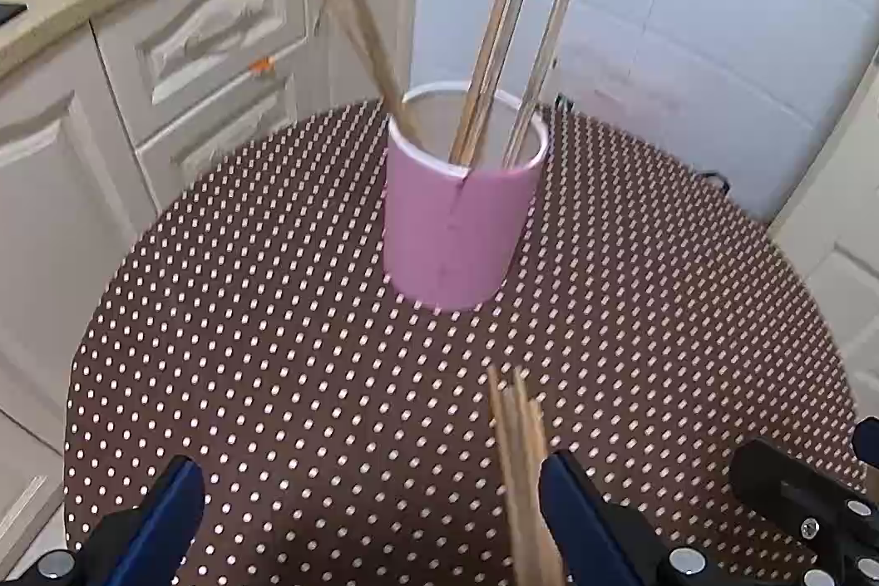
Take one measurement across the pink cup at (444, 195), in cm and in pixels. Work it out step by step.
Physical span ≈ 7.3 cm
Edges: (386, 182), (528, 214)
Span in pixels = √((528 − 386)² + (214 − 182)²) = 146 px
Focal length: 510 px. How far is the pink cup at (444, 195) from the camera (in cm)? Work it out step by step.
Depth = focal length × physical span / span in pixels = 510 × 7.3 / 146 = 25.5 cm
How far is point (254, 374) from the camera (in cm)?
28.0
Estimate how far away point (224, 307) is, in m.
0.30
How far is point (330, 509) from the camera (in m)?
0.24
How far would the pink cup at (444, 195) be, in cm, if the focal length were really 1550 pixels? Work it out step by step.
Depth = focal length × physical span / span in pixels = 1550 × 7.3 / 146 = 77.5 cm
